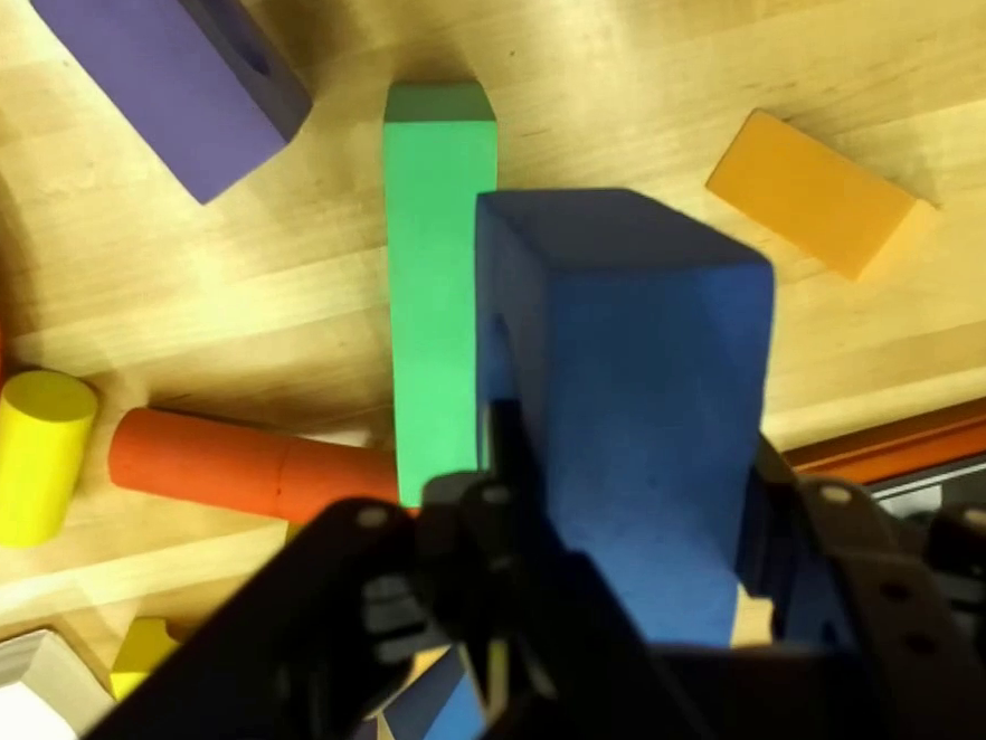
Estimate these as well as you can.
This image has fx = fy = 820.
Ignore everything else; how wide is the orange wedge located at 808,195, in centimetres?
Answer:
3.8
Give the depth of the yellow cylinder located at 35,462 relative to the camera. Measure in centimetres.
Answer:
35.3
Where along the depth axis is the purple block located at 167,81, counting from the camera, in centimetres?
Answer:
24.7
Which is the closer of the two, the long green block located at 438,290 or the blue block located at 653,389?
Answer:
blue block
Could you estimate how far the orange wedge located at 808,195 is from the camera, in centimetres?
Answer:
32.4
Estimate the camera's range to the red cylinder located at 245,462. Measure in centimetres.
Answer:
35.5
